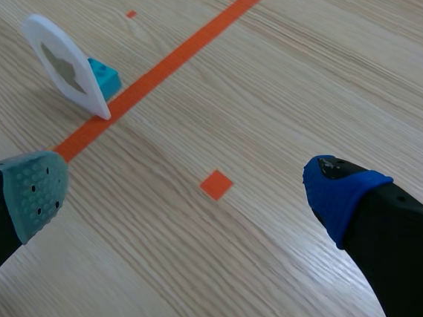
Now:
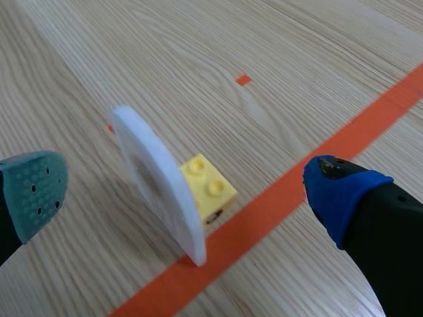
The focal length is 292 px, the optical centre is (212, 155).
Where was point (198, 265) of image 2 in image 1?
[107, 118]
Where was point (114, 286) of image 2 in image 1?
[55, 136]
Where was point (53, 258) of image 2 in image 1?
[16, 129]
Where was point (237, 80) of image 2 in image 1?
[127, 15]
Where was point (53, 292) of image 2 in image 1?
[19, 145]
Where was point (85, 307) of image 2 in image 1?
[39, 148]
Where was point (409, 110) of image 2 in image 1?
[240, 18]
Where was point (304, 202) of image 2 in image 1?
[167, 77]
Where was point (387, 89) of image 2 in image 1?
[227, 7]
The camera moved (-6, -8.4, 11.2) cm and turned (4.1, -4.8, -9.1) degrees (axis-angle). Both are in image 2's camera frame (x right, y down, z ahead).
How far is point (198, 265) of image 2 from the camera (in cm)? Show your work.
Match in image 1: (107, 118)
Lens distortion: small
With the camera's turn undone = (107, 118) rotated by (-4.1, 4.8, 9.1) degrees = (140, 126)
Parallax in y = 126 - 265 = -139 px
Pixels from centre = 126 - 155 = -29 px
Depth = (focal length · move down - pixels from centre · move ahead) / parallax = (292 · (-8.4) - (-29) · 11.2) / (-139) = (-2452.8 - (-324.8)) / (-139) = -2128 / (-139) = 15.3 cm
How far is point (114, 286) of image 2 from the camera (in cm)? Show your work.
Match in image 1: (55, 136)
Lens distortion: small
With the camera's turn undone = (55, 136) rotated by (-4.1, 4.8, 9.1) degrees = (89, 136)
Parallax in y = 136 - 286 = -150 px
Pixels from centre = 136 - 155 = -19 px
Depth = (focal length · move down - pixels from centre · move ahead) / parallax = (292 · (-8.4) - (-19) · 11.2) / (-150) = (-2452.8 - (-212.8)) / (-150) = -2240 / (-150) = 14.9 cm
